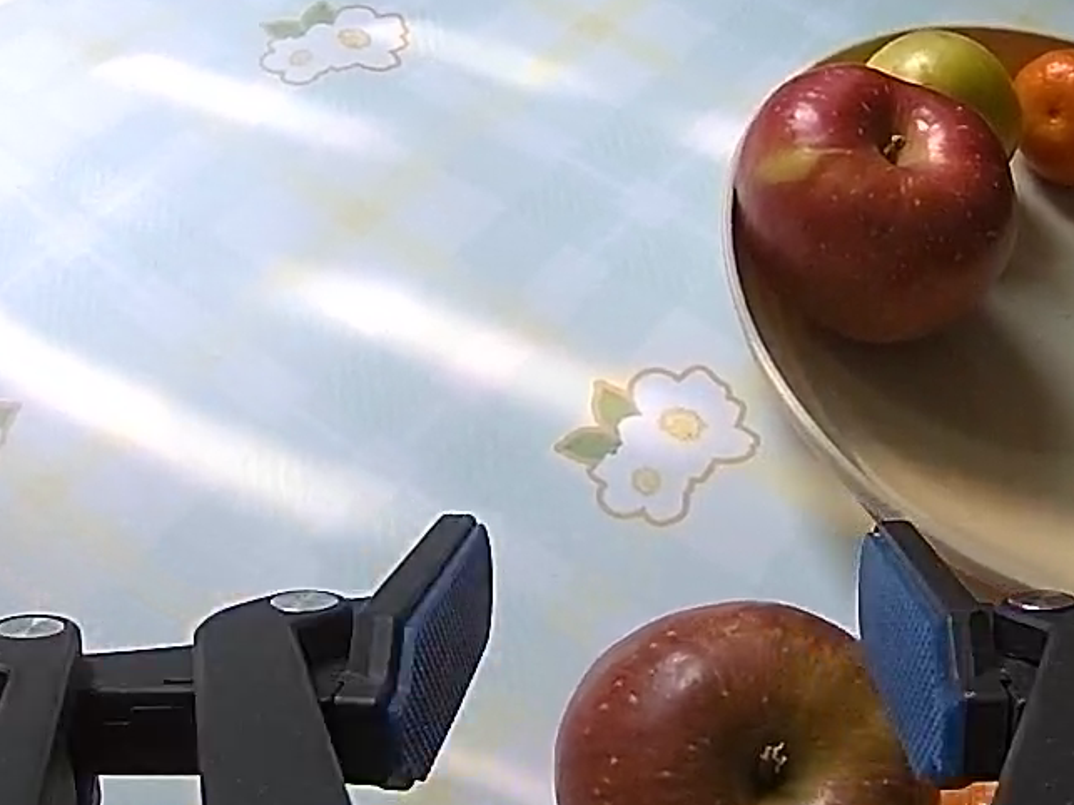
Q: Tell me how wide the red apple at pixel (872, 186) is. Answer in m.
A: 0.067 metres
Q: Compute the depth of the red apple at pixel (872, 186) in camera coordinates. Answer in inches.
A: 10.8 inches
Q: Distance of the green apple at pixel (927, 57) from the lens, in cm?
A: 33.0 centimetres
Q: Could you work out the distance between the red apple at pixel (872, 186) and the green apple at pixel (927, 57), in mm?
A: 71 millimetres
